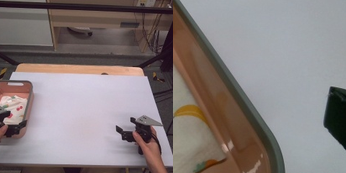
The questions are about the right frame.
Q1. Which is the closer of the two, the spot at (306,51) or the spot at (196,39)?
A1. the spot at (196,39)

Q2. What distance separates the spot at (240,79) from the camera? Spell it out.
A2. twenty-four centimetres

Q3. Please report the distance between the lens and the spot at (176,79). Spell it out.
A3. twenty centimetres

Q4. At what distance from the camera does the spot at (178,106) appear? Spell it out.
A4. eighteen centimetres

Q5. is the spot at (173,34) closer than 10 centimetres to the camera
A5. no

